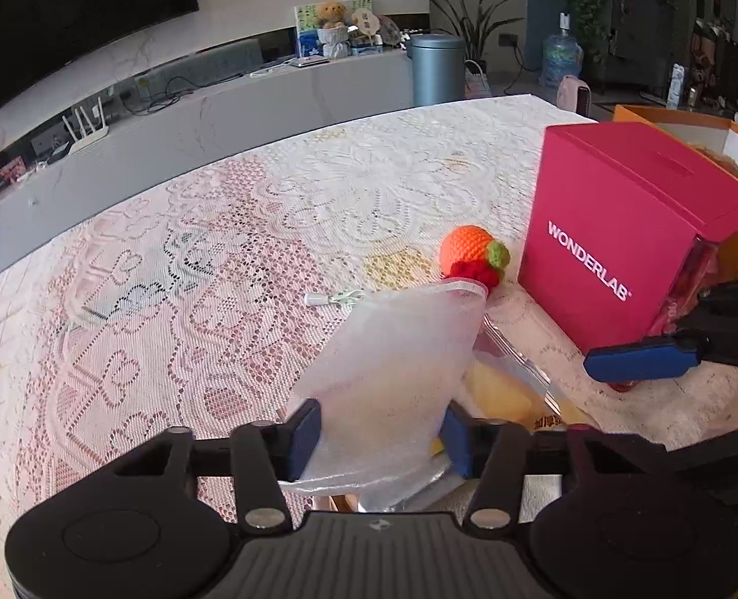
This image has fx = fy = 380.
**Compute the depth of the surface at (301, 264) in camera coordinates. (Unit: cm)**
I'd say 29.5 cm.

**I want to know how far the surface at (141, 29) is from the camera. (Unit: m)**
Close to 1.078 m.

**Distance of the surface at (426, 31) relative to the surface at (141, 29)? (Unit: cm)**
Close to 142.7 cm.

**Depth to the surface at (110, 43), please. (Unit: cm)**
About 105.2 cm.

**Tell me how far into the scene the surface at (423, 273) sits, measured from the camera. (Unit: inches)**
The camera is 10.9 in from the surface at (423, 273).

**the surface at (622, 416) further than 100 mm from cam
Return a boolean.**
true

